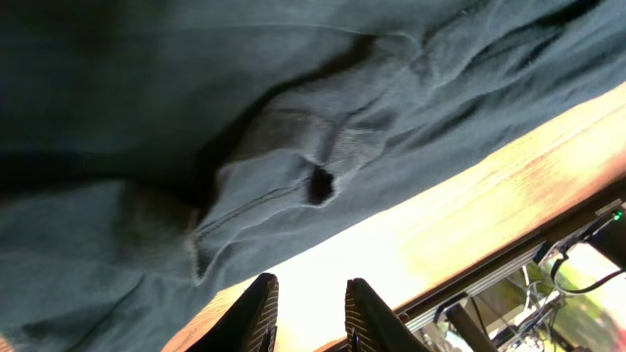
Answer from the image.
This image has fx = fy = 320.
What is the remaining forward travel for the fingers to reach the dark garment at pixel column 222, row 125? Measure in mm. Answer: 33mm along the approach axis.
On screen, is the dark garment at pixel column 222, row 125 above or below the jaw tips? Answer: The dark garment at pixel column 222, row 125 appears above the jaw tips in the camera image.
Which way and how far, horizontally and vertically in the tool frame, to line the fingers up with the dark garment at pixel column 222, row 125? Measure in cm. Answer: Go 3.0cm left and 4.1cm up.
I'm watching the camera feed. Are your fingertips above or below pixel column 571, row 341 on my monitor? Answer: The fingertips appear above pixel column 571, row 341 in the frame.
